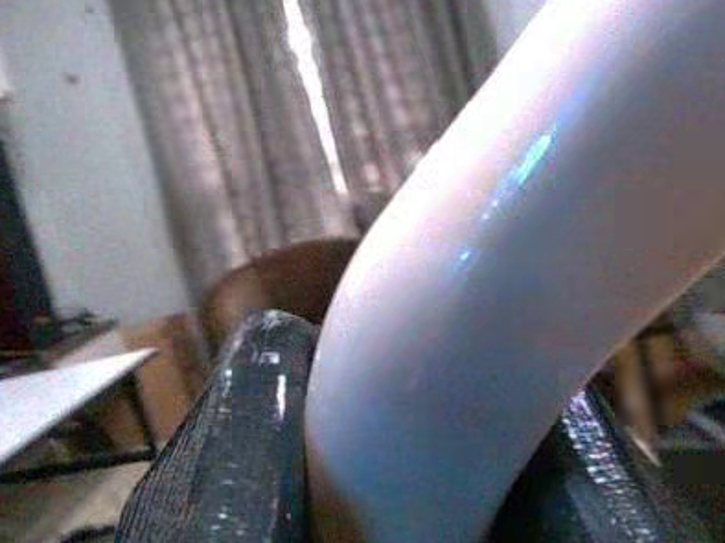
Q1. Give the depth of the spot at (376, 300) relative to the camera. (in inches)
A1. 2.5 inches

Q2. Estimate, in the real 3D scene, the distance from the spot at (394, 319) to the spot at (455, 411). (in inches)
A2. 0.4 inches

Q3. Camera-to-spot at (287, 501) range, in inches?
A3. 2.3 inches

